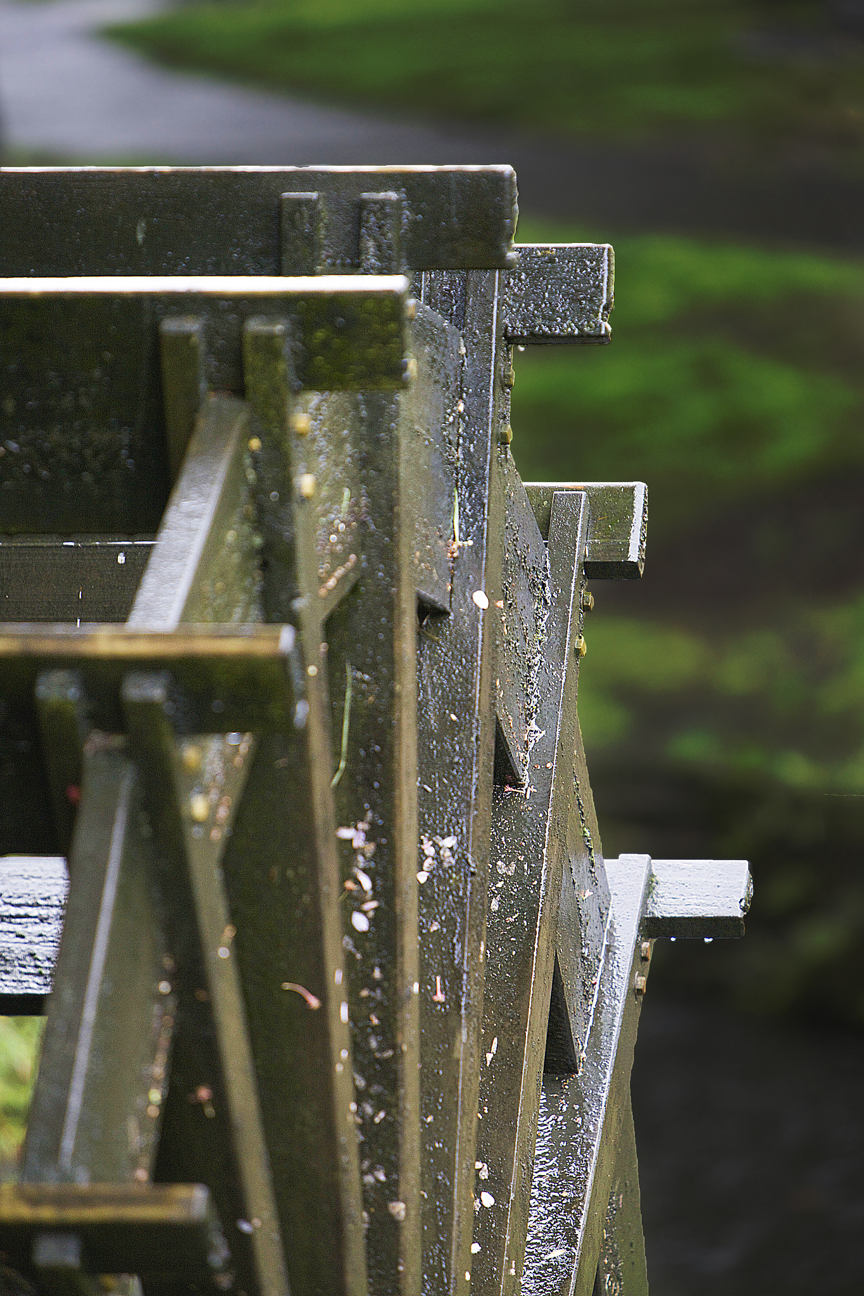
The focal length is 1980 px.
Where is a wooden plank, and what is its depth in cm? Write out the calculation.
Position in the image: (605, 525)
Opposite edges: (526, 482), (644, 557)
Apparent size = sqrt((644 - 526)^2 + (557 - 482)^2) = 140 px
Actual size ≈ 13.0 cm
Depth = focal length * actual size / apparent size = 1980 * 13.0 / 140 = 183.9 cm
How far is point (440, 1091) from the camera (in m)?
1.440
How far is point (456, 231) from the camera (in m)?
1.318
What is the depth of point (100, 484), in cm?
124.5
